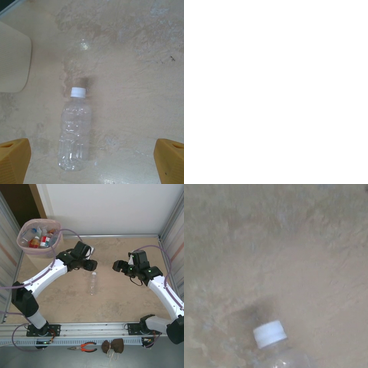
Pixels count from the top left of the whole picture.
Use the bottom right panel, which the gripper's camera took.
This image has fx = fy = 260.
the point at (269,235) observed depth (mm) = 331
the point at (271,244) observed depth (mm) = 327
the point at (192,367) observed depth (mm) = 277
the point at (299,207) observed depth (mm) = 346
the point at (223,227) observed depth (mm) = 328
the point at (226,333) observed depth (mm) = 291
